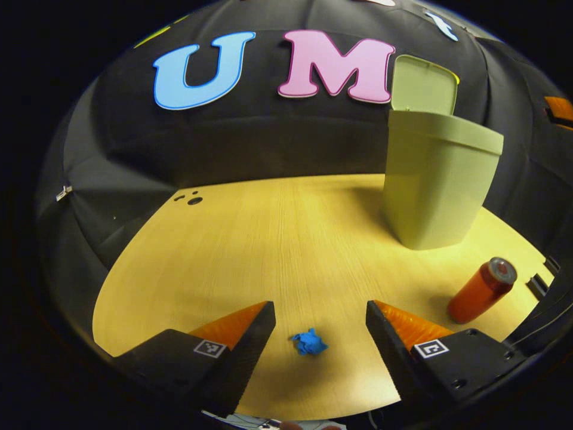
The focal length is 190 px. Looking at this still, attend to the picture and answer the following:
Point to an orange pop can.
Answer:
(482, 289)

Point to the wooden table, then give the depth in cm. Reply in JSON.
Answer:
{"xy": [270, 239], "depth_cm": 37.9}

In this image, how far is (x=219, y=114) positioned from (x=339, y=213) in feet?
1.525

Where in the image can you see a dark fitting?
(538, 285)

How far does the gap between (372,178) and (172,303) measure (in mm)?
711

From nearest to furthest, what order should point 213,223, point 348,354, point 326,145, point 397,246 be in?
1. point 348,354
2. point 397,246
3. point 213,223
4. point 326,145

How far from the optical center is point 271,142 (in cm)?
55.6

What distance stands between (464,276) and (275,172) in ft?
2.072

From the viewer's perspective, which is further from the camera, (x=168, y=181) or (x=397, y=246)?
(x=168, y=181)

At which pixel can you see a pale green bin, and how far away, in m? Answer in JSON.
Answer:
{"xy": [439, 178], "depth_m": 0.226}

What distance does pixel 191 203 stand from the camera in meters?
0.560

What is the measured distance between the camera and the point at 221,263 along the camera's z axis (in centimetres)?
32.4

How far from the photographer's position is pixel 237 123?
0.497 metres

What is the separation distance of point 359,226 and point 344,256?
0.112m

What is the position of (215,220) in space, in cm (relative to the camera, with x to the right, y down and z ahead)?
(-18.2, 1.3, 46.3)

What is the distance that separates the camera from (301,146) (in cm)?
57.0

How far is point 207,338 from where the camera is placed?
82 millimetres

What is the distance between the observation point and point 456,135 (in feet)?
0.567

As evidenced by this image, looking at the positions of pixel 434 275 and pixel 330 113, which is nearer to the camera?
pixel 434 275

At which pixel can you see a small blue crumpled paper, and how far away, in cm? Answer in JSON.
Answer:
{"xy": [309, 343], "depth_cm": 17.5}

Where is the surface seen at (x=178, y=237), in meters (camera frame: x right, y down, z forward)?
(-0.263, 0.057, 0.405)

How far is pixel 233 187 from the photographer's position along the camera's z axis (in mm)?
634
